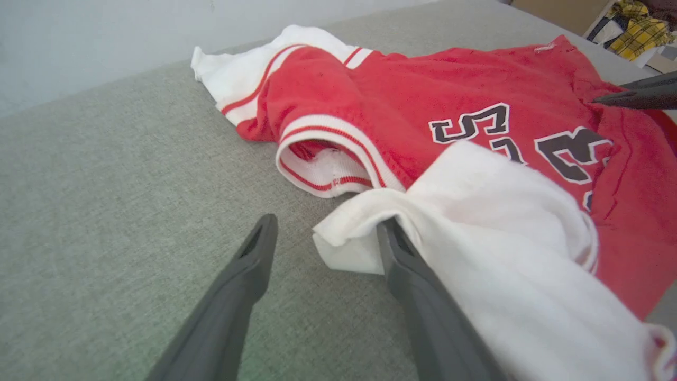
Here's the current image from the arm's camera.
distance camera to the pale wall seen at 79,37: 10.9 in
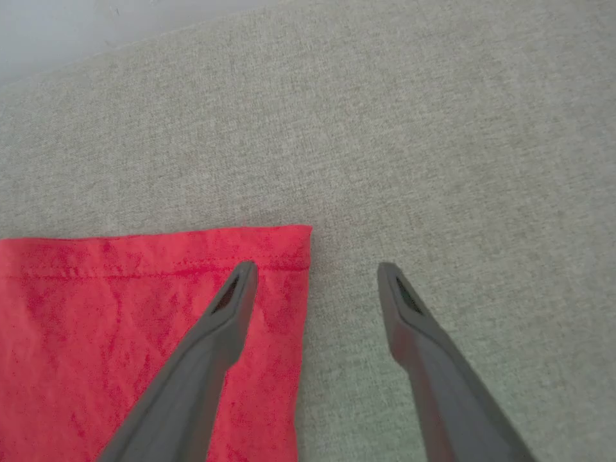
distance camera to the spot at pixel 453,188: 5.5 in
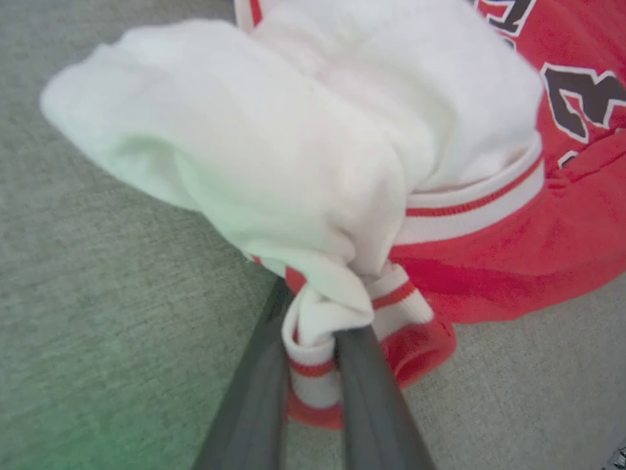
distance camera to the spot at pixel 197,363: 3.3 in
